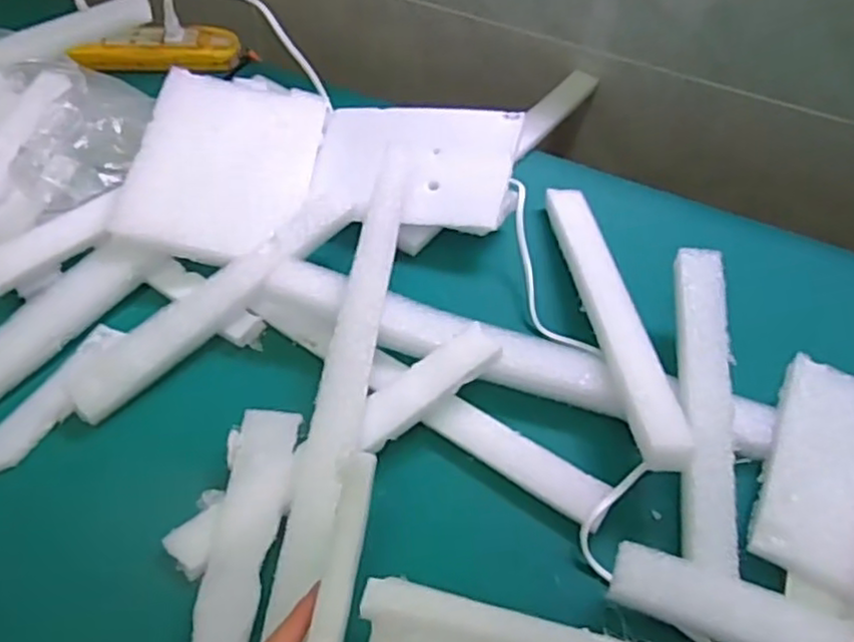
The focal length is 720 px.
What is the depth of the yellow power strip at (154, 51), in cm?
75.9
